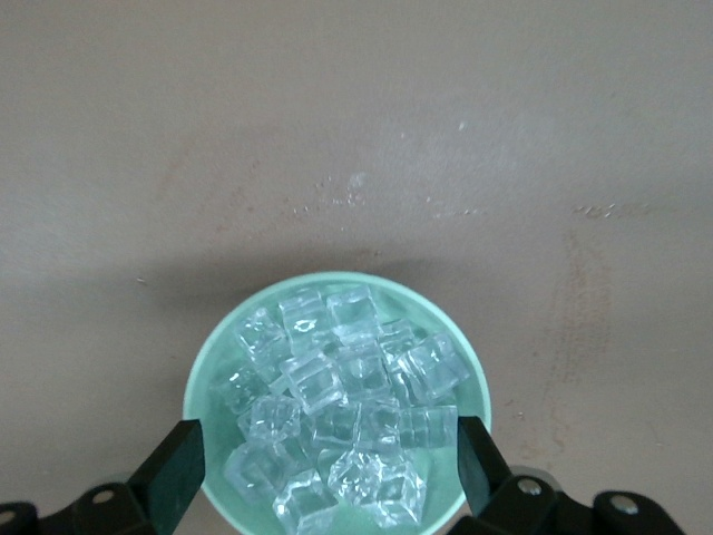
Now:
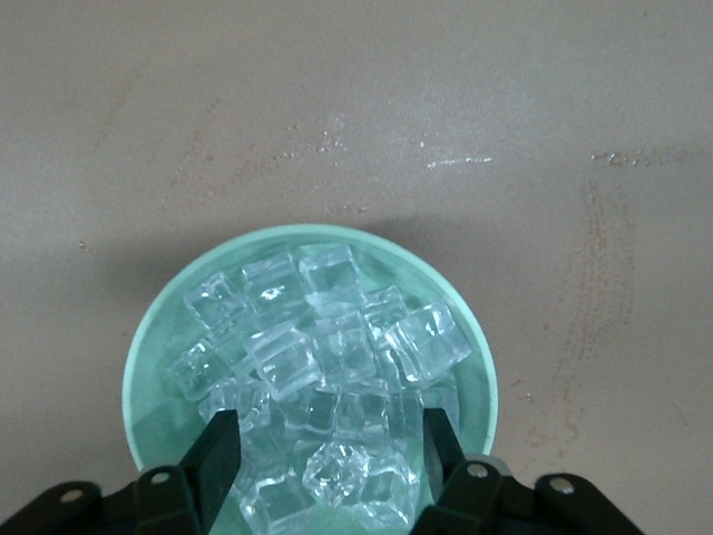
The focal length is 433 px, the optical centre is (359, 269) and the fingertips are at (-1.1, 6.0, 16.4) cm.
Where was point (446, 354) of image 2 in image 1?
[448, 377]
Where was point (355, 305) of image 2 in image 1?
[372, 336]
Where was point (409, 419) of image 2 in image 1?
[417, 432]
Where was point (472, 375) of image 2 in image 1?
[470, 395]
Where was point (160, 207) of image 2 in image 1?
[208, 250]
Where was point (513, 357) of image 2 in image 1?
[505, 380]
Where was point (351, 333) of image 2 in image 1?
[369, 359]
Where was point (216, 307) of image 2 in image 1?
[259, 336]
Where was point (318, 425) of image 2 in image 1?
[341, 436]
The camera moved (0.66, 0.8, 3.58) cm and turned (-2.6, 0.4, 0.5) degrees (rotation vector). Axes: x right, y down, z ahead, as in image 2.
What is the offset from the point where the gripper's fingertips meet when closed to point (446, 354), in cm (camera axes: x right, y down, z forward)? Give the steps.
Same point in image 1: (448, 377)
Lens distortion: small
With the camera's turn undone = (448, 377) rotated by (2.6, -0.4, -0.5) degrees = (445, 355)
Parallax in x = 445 - 446 = -1 px, too small to triangulate
Depth ≈ 16.0 cm
Right of the camera = (x - centre x) * depth / focal length = (446 - 359) * 16.0 / 433 = 3.2 cm
Down from the camera = (y - centre y) * depth / focal length = (354 - 269) * 16.0 / 433 = 3.1 cm
Offset = (right, down, depth) - fingertips = (3.2, 3.1, 16.0) - (-1.1, 6.0, 16.4) = (4.3, -2.9, -0.4) cm
Would the fingertips close on that exact spot? no
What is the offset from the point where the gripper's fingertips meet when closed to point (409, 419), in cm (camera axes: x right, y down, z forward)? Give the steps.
Same point in image 1: (417, 432)
Lens distortion: small, but the parallax is too slight for a reliable depth
Depth ≈ 17.1 cm
Right of the camera = (x - centre x) * depth / focal length = (409 - 359) * 17.1 / 433 = 2.0 cm
Down from the camera = (y - centre y) * depth / focal length = (419 - 269) * 17.1 / 433 = 5.9 cm
Offset = (right, down, depth) - fingertips = (2.0, 5.9, 17.1) - (-1.1, 6.0, 16.4) = (3.1, -0.1, 0.7) cm
Would the fingertips close on that exact spot? maybe
